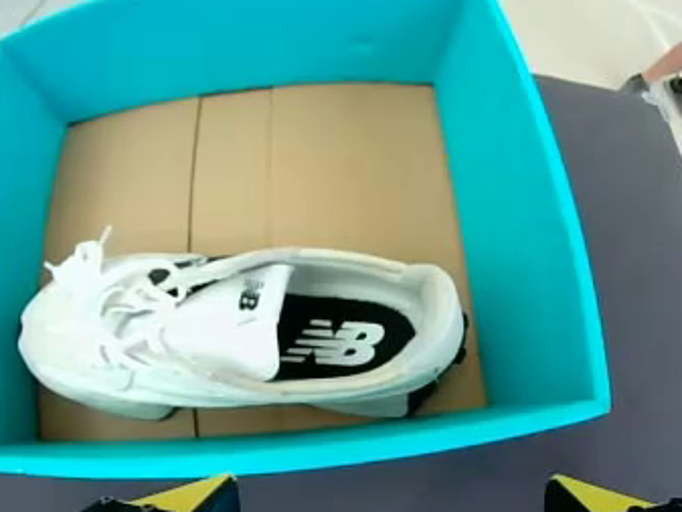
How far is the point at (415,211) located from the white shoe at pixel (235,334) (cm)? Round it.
19 centimetres

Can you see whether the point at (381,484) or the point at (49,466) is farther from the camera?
the point at (381,484)

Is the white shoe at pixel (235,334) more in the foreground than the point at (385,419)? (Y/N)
Y

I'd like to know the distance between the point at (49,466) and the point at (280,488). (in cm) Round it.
17 centimetres

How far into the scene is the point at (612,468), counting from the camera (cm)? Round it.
27 centimetres

